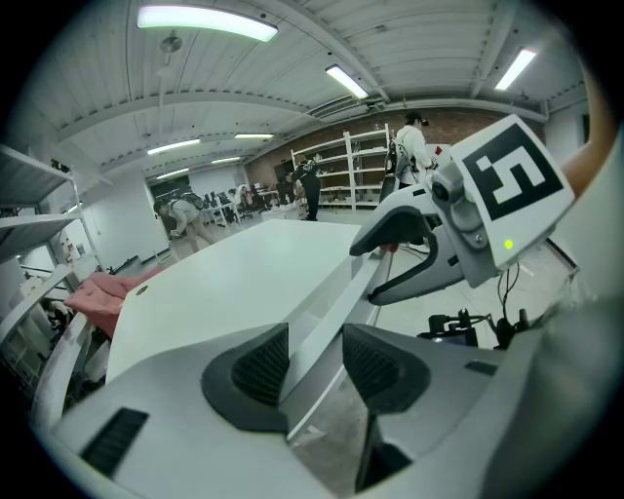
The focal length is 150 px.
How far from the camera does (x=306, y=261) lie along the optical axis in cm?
36.2

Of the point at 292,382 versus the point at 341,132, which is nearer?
the point at 292,382

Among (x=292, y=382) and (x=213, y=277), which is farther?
(x=213, y=277)

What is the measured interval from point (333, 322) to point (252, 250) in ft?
1.430

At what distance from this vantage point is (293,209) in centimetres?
327.7

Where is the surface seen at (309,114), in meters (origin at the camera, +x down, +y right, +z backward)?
(-3.564, -0.119, -3.033)

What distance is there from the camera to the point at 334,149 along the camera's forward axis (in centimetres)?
384.1

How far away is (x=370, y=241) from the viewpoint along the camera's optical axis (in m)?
0.165

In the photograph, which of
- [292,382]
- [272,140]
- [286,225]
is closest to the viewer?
[292,382]

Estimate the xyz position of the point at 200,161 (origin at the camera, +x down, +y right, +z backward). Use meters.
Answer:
(-3.421, -4.347, -4.280)

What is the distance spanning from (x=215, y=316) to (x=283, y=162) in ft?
19.332

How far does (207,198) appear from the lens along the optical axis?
4.660 m

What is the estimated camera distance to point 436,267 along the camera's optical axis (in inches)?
4.10

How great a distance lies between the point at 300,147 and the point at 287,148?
2.108 ft

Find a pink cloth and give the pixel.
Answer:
[97,291]

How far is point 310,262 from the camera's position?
356 mm

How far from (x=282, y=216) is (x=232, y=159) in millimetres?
4308

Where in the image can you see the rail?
(340, 291)

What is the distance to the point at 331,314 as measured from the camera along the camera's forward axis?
0.377ft
